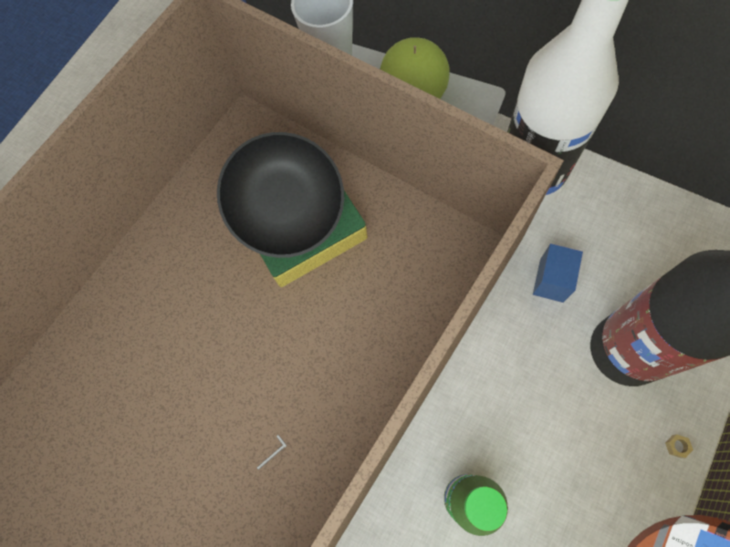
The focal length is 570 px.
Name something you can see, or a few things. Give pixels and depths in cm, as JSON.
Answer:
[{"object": "nut", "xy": [684, 443], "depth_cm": 54.5}, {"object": "bowl", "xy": [280, 194], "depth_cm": 60.2}, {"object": "block", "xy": [557, 273], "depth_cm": 56.8}, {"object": "bottle", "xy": [476, 504], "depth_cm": 42.4}]

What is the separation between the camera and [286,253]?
57.6 cm

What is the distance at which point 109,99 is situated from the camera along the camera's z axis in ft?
1.758

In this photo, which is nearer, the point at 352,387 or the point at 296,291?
the point at 352,387

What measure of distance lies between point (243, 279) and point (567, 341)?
35.5 cm

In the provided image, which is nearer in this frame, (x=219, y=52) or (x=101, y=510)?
(x=101, y=510)

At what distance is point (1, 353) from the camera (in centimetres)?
58.6

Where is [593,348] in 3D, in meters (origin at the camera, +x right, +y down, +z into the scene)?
(0.233, 0.077, 0.576)

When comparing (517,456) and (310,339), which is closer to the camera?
(517,456)

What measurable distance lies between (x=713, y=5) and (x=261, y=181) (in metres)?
0.529

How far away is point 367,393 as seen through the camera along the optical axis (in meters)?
0.583

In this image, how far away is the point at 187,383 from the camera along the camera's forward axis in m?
0.599

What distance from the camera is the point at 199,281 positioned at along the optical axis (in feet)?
2.085

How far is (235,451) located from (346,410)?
0.389 ft

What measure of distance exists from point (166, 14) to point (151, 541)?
0.512 m

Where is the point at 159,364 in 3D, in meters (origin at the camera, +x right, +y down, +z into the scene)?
(-0.221, 0.097, 0.607)

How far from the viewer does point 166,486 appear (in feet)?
1.857

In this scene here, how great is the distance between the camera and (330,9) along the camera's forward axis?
26.07 inches
